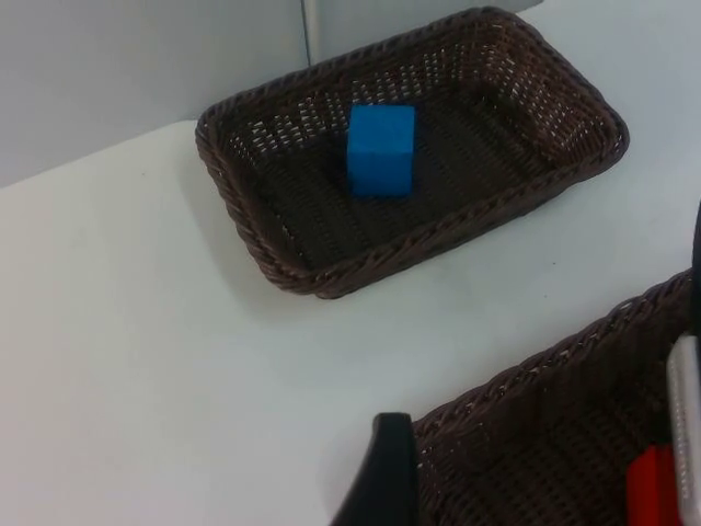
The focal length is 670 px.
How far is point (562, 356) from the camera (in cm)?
41.3
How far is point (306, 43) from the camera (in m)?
0.615
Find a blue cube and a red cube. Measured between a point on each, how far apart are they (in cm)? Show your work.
Blue cube: pixel (381, 148), depth: about 49.4 cm
Red cube: pixel (653, 489), depth: about 37.3 cm
Difference in the image plane: about 25.5 cm
Depth difference = 49.4 - 37.3 = 12.1 cm
Distance = sqrt(difference in the image plane^2 + depth difference^2) = sqrt(25.5^2 + 12.1^2) = 28.2 cm
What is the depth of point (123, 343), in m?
0.496
